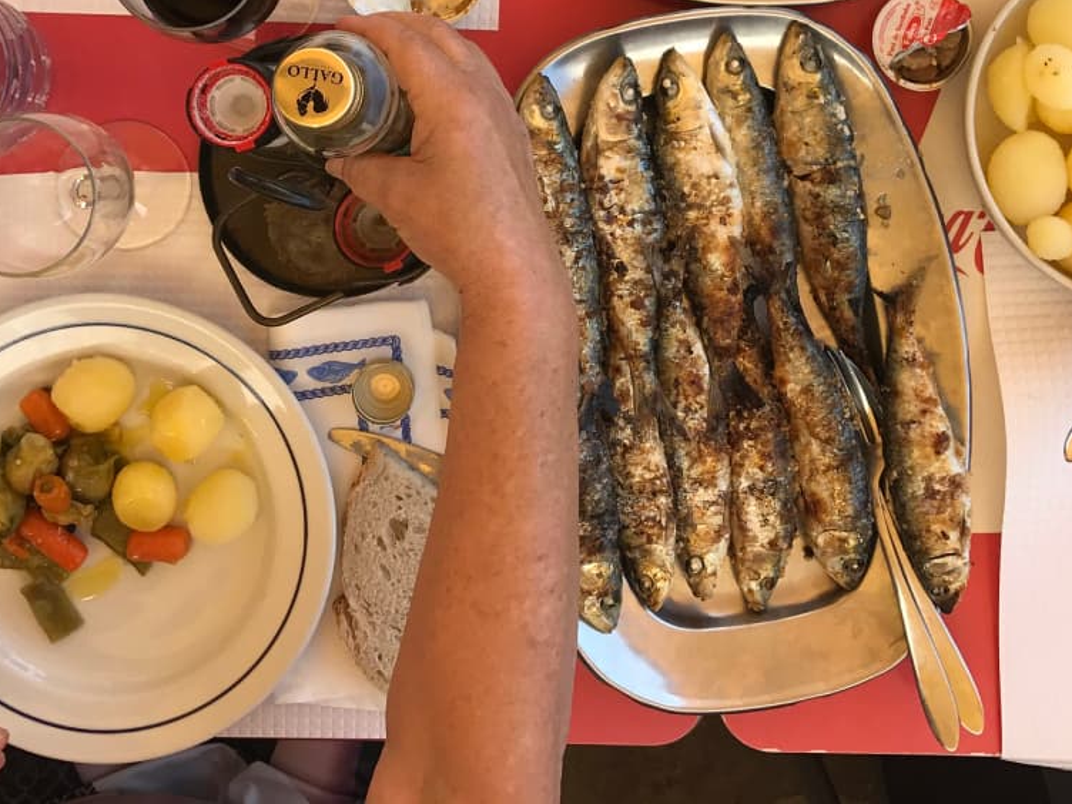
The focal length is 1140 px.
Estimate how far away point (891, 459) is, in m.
0.61
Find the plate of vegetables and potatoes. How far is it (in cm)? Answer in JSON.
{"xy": [109, 529], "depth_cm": 61.1}
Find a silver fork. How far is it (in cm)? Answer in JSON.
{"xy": [913, 596], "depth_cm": 61.0}
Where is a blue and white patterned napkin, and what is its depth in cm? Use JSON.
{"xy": [327, 408], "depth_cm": 62.5}
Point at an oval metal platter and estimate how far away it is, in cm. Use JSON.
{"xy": [804, 599], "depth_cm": 63.2}
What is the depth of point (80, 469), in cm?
60.5
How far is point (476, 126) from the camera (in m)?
0.48
